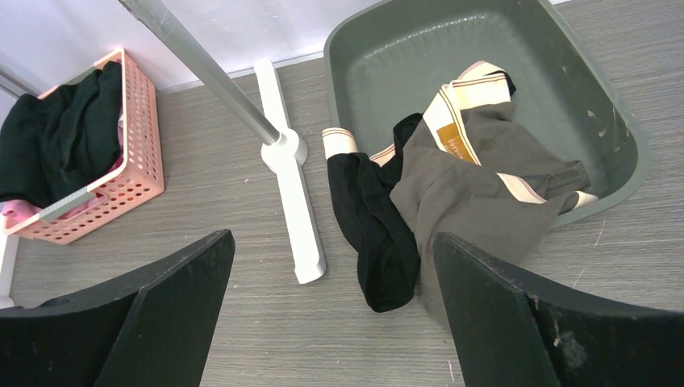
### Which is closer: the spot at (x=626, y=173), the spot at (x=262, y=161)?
spot at (x=626, y=173)

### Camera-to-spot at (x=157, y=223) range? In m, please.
0.506

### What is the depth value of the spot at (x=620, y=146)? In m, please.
0.301

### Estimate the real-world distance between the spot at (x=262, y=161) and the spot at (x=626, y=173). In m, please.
0.404

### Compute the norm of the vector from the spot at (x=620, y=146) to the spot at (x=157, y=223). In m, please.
0.555

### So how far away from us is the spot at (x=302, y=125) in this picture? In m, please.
0.500

